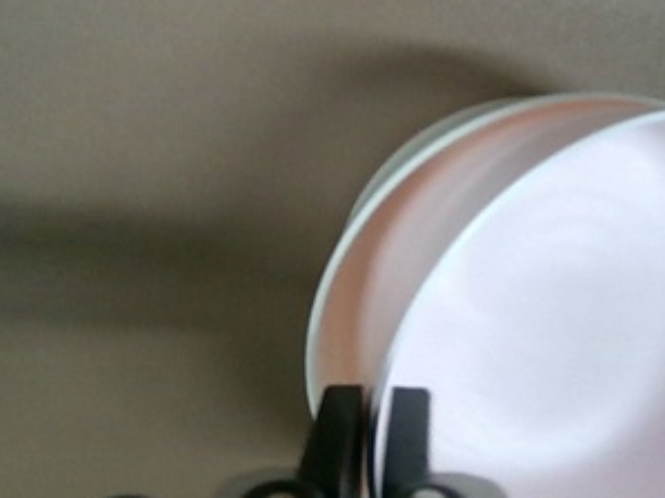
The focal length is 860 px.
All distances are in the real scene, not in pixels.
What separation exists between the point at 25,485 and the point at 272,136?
0.371ft

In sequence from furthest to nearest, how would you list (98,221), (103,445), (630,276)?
(103,445) > (98,221) > (630,276)

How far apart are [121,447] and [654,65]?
17.2 cm

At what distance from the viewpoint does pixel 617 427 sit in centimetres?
20.2

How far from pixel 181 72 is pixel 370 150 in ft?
0.162

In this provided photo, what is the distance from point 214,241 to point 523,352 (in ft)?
0.265

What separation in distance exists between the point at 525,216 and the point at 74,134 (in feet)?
0.352

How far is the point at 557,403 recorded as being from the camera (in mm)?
203

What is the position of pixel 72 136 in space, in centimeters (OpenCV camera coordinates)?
(-6.1, -2.7, 20.9)

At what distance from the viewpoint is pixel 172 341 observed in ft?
0.755

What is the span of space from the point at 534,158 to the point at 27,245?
0.123 meters

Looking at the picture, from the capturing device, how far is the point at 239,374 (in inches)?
9.26

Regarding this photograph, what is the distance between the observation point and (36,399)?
0.764 feet

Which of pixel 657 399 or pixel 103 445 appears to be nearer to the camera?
pixel 657 399

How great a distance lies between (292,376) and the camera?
9.31 inches

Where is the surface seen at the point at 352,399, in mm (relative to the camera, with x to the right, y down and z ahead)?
(4, 27, 161)

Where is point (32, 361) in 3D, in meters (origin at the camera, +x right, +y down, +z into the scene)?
(-0.074, 0.027, 0.229)

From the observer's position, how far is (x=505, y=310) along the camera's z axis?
0.645 ft

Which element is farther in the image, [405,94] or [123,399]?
[123,399]

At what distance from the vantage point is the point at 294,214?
0.220 m

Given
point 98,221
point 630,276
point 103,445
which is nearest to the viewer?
point 630,276

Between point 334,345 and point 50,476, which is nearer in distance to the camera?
point 334,345

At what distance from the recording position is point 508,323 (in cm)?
19.8
